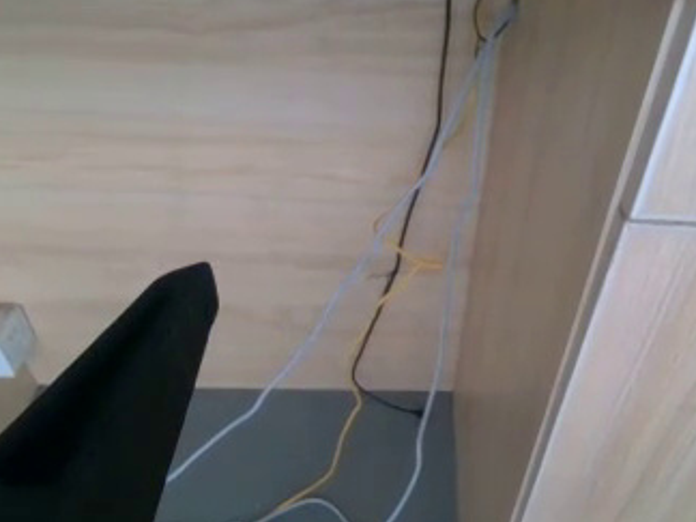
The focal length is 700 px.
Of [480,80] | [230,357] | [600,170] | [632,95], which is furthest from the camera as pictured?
[230,357]

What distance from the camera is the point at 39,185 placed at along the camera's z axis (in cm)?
98.8

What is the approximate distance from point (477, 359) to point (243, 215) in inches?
14.30

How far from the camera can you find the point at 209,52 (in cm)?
84.4

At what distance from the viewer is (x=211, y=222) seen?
3.281 feet

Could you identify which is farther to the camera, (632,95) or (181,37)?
(181,37)

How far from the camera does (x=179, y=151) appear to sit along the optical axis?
932mm

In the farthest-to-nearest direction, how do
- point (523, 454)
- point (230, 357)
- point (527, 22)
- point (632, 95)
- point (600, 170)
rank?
1. point (230, 357)
2. point (527, 22)
3. point (523, 454)
4. point (600, 170)
5. point (632, 95)

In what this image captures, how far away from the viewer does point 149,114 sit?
0.904 meters

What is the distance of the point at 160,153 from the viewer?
937 mm

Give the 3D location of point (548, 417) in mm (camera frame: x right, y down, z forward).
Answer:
(146, 114, 502)

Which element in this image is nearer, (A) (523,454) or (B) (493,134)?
(A) (523,454)

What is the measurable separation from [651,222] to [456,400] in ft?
2.589

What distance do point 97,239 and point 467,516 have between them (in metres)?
0.625

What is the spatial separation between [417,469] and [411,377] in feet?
0.505

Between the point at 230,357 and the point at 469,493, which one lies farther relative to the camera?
the point at 230,357

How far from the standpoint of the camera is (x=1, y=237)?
1.052 m

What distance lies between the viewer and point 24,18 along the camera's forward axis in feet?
2.759

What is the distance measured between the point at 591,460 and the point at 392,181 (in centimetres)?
49.4

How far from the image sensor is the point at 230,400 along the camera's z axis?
3.957 feet

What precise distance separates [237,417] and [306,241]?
34.9 centimetres

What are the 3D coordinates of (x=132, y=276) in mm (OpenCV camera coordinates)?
(-299, 27, 1079)

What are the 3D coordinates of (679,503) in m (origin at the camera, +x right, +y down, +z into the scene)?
(0.274, 0.201, 0.556)
